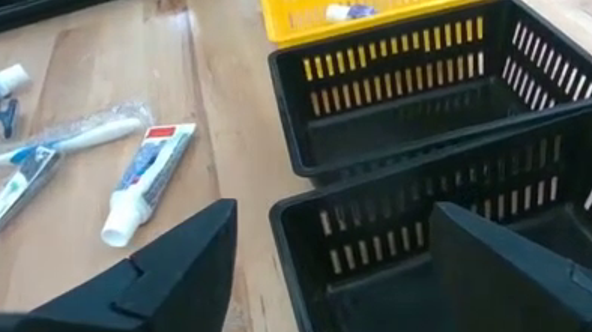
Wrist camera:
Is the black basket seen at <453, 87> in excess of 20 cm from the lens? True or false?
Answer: true
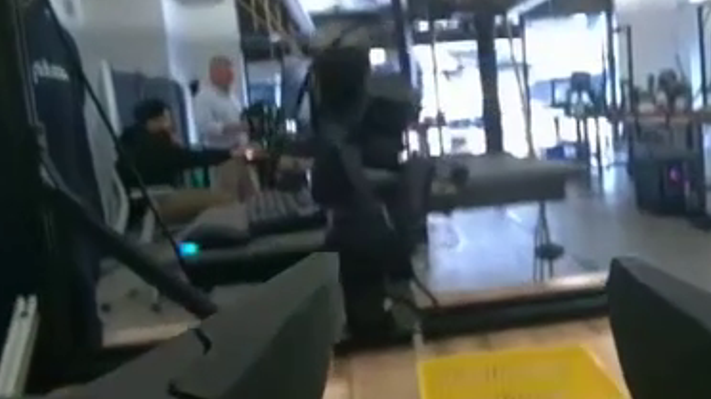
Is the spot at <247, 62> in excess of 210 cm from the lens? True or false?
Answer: true
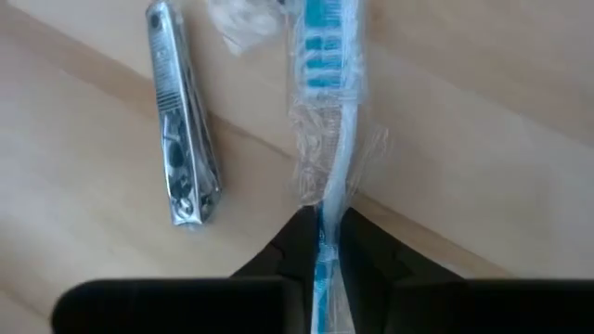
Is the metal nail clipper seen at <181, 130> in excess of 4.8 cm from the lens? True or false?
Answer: true
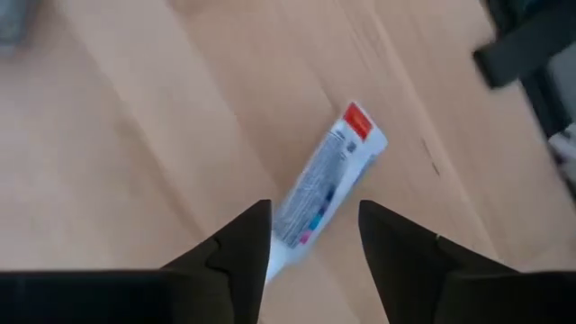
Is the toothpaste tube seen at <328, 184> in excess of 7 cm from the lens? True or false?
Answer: true
